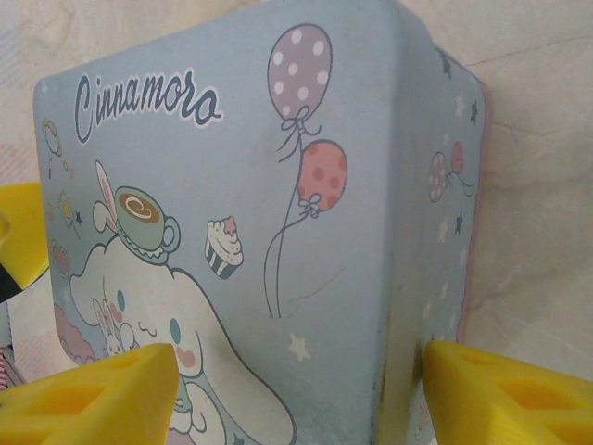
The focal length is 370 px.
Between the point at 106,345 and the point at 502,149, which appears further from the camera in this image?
the point at 106,345

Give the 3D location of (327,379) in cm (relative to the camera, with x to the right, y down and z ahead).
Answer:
(0.7, 3.2, 7.4)

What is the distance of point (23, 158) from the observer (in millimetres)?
419

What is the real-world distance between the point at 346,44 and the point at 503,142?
3.07 inches

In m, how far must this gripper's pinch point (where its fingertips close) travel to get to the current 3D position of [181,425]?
0.053

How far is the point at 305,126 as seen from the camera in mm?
68

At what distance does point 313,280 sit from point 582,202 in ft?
0.283

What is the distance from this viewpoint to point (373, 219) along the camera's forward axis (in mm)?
62

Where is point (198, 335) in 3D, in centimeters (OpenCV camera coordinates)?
(-2.6, 3.1, 10.2)

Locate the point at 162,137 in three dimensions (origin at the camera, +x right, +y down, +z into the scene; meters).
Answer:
(-0.035, -0.023, 0.098)

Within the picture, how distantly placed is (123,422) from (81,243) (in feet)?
0.333

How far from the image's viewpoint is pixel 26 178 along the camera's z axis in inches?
16.61

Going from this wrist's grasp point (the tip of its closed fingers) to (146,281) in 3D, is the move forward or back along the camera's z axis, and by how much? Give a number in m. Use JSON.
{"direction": "forward", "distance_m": 0.024}

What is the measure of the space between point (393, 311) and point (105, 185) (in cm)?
10.6

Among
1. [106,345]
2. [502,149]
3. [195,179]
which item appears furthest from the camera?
[106,345]

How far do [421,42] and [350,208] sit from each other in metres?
0.031

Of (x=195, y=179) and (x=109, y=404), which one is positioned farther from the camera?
(x=195, y=179)

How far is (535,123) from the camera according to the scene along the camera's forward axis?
4.23 inches

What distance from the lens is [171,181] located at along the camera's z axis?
9.9cm

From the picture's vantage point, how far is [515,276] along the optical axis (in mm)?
116

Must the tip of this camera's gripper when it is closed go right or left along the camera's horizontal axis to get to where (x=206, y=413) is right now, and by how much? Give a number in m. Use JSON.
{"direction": "left", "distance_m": 0.027}

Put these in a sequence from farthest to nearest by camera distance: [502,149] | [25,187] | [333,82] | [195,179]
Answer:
[25,187] → [502,149] → [195,179] → [333,82]

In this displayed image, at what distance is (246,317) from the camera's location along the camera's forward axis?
0.287 feet

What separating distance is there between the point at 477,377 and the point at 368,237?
36 mm

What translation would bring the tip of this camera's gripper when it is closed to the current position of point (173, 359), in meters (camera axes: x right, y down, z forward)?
(-0.032, 0.000, 0.001)

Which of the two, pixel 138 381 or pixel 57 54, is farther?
pixel 57 54

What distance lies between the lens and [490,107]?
111 millimetres
